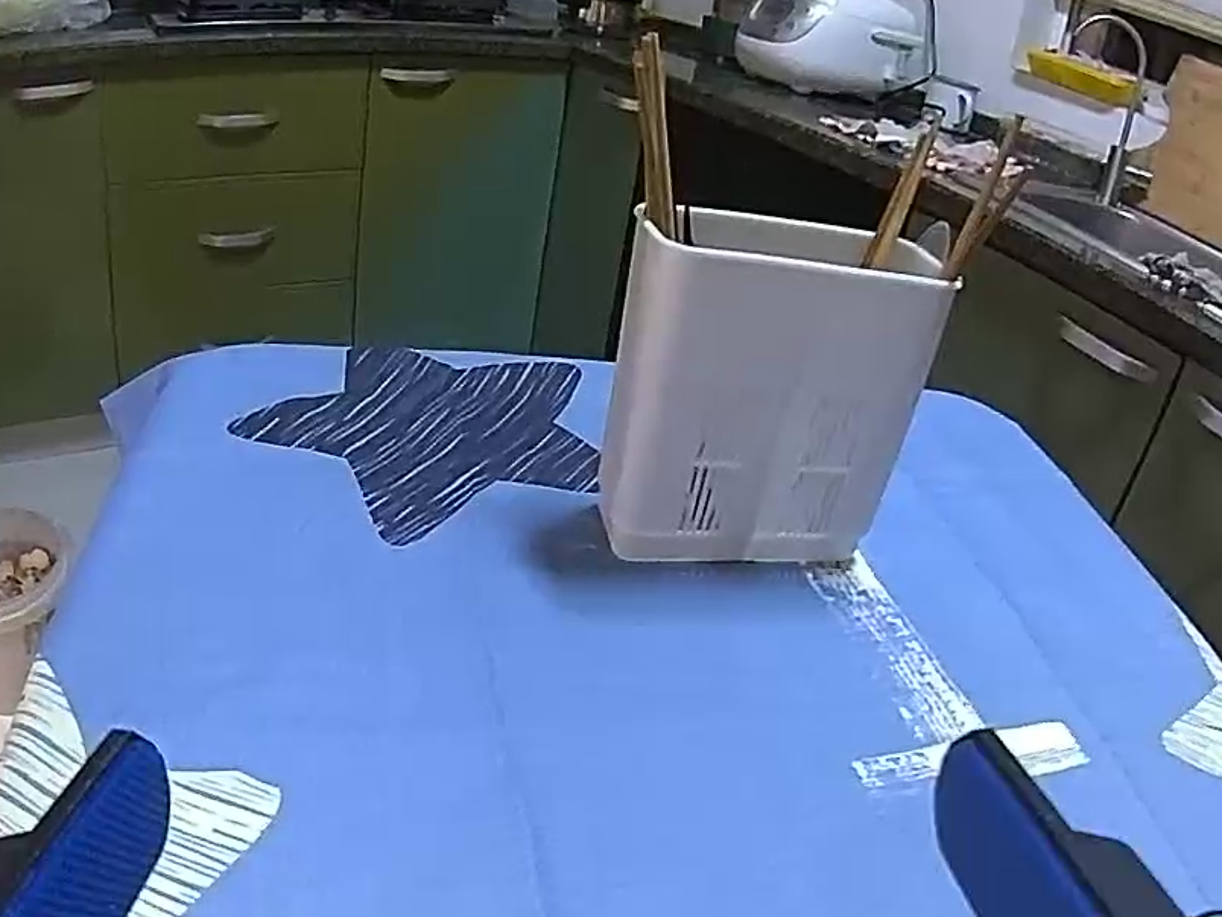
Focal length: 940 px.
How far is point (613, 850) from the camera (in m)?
0.303
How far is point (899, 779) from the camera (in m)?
0.344
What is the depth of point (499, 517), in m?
0.460
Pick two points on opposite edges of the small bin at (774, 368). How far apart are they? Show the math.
True size ≈ 16.4 cm
Opposite edges: (752, 560), (802, 223)
Apparent size = √((802 - 752)² + (560 - 223)²) = 341 px
